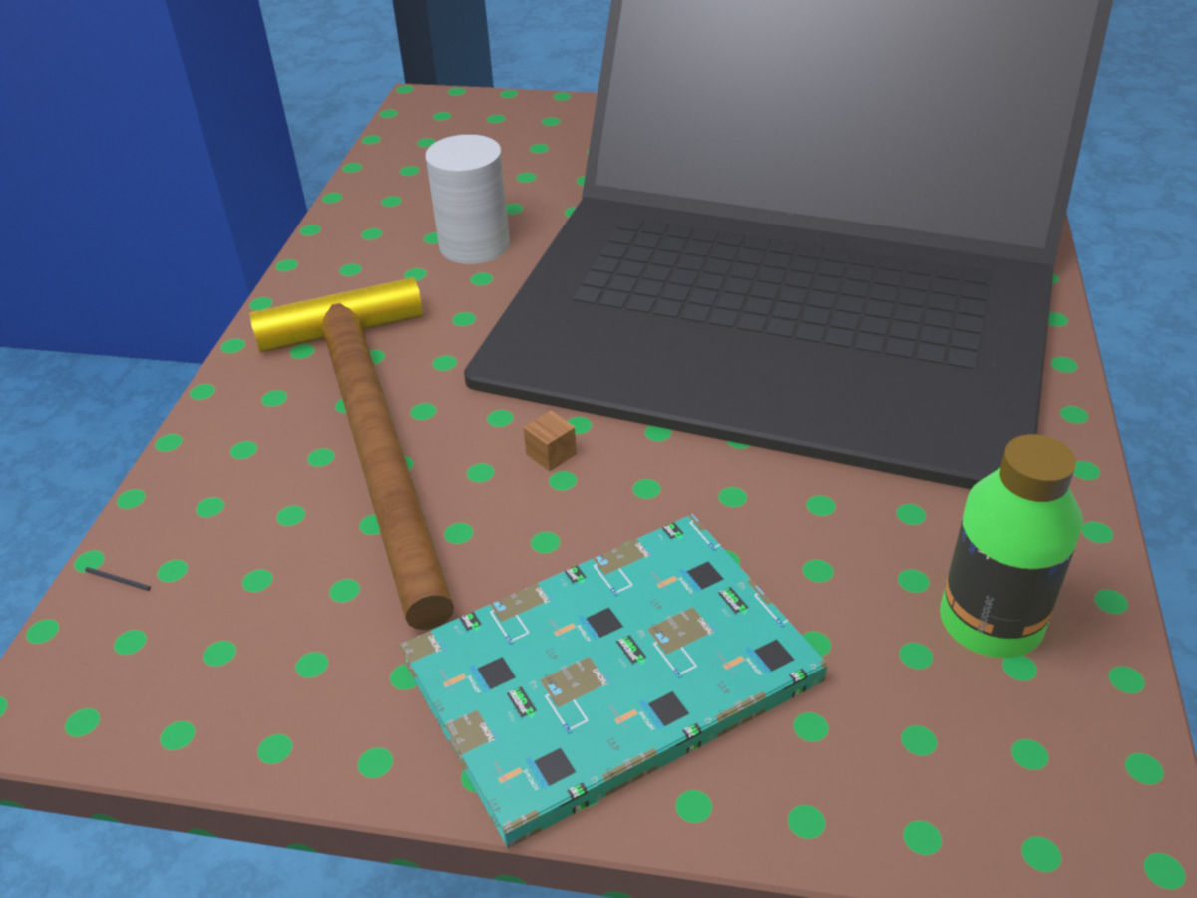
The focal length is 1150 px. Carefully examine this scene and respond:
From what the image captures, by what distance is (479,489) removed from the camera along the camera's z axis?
66.4 centimetres

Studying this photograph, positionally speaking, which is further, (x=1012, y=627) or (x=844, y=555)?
(x=844, y=555)

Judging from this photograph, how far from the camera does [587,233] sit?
33.12 inches

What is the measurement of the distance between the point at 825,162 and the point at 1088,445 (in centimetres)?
28.3

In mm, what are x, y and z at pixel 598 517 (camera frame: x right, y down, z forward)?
(0, 38, 644)

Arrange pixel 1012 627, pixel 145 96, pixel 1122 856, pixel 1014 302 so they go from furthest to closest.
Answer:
pixel 145 96, pixel 1014 302, pixel 1012 627, pixel 1122 856

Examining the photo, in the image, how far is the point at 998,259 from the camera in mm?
798

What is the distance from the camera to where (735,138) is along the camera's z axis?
0.843m

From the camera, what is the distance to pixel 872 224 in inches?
32.37

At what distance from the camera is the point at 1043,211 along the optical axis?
788 millimetres

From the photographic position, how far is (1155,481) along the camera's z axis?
1.611 m

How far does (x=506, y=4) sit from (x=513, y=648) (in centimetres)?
272.9

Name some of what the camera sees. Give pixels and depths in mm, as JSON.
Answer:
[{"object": "book", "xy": [606, 674], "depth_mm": 547}, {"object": "bottle", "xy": [1013, 550], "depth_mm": 514}]

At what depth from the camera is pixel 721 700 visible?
0.534 metres

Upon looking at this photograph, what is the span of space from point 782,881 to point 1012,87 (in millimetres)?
562

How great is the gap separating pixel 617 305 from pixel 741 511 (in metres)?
0.195

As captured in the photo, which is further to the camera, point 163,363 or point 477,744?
point 163,363

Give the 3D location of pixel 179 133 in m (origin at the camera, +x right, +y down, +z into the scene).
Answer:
(-0.579, -0.436, 1.594)
